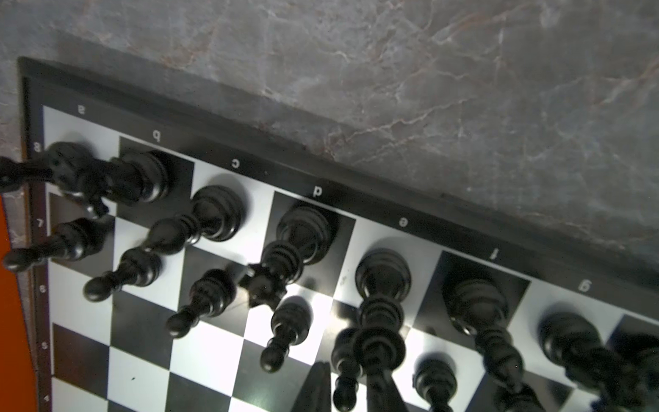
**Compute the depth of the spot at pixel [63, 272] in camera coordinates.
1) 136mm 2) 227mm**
1)

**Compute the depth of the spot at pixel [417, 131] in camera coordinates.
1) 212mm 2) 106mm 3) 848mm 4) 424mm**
2)

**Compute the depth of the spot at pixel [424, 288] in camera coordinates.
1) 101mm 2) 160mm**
1)

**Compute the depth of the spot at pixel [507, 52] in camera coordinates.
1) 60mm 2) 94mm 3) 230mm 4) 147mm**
2)

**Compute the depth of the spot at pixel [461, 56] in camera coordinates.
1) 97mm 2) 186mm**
1)

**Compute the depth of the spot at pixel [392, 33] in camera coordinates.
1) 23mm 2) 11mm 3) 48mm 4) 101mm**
4)

